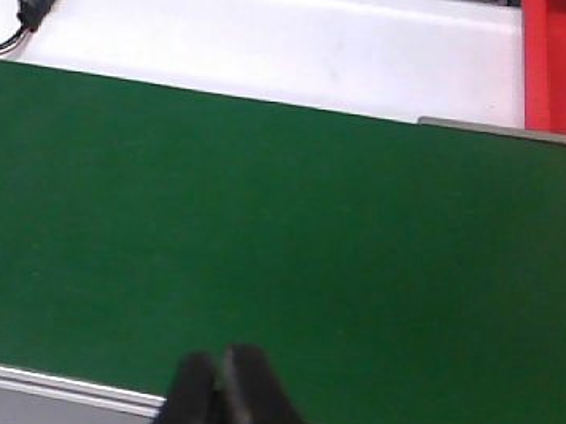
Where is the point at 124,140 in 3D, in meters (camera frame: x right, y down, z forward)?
(-0.071, -0.032, 0.345)

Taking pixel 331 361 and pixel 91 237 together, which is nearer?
pixel 331 361

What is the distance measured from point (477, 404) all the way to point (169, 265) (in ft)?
0.42

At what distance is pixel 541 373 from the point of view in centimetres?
29.7

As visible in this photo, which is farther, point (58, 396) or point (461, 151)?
point (461, 151)

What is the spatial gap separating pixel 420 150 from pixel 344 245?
62 millimetres

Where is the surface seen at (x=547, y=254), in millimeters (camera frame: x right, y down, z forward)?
(107, 17, 326)

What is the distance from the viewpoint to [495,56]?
0.49m

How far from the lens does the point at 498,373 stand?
29.6 cm

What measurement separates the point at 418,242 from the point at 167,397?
24.0 centimetres

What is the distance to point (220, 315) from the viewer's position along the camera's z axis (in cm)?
30.1

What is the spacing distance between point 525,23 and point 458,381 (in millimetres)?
251

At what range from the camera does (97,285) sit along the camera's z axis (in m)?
0.30

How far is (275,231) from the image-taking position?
0.32 metres

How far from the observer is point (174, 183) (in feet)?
1.10

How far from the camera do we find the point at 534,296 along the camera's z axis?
0.32 m

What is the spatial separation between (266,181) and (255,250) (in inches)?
1.38

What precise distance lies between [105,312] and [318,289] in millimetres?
84

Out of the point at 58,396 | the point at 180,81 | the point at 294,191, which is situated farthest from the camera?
the point at 180,81

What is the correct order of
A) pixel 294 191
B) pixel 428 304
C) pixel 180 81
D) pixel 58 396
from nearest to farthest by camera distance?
pixel 58 396, pixel 428 304, pixel 294 191, pixel 180 81

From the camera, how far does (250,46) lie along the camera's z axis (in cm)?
47.7

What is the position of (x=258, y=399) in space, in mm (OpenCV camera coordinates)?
(-3, 23, 96)

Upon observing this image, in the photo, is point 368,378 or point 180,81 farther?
point 180,81
